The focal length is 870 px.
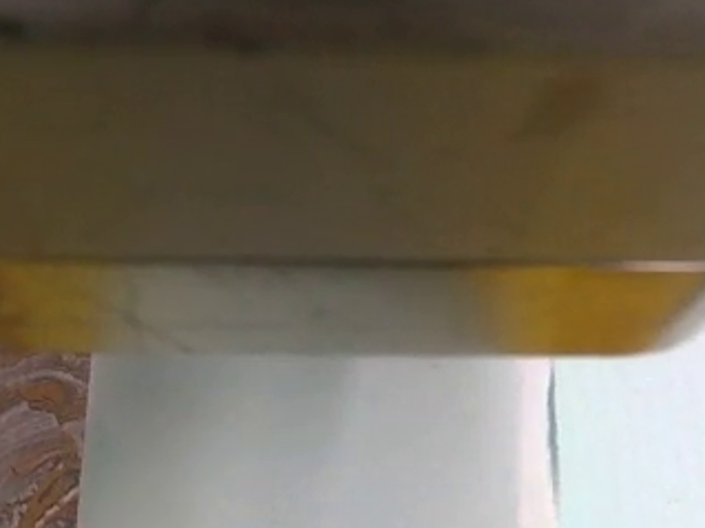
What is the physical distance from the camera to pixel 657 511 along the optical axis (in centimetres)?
16.7

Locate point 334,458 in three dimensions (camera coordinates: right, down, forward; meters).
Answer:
(-0.001, 0.015, 0.068)

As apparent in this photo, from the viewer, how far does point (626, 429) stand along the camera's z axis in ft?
0.564

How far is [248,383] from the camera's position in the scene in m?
0.070

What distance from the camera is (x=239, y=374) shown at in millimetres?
70

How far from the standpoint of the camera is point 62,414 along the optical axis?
170mm

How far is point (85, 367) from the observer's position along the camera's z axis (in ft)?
0.565

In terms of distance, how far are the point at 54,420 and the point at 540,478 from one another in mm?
126

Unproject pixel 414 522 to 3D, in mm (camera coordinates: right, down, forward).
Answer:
(5, 20, 67)

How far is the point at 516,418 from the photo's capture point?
0.229ft

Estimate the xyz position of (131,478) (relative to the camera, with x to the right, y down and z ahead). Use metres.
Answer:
(-0.018, 0.017, 0.068)

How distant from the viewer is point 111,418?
0.069 meters

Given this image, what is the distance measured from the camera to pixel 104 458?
68 mm
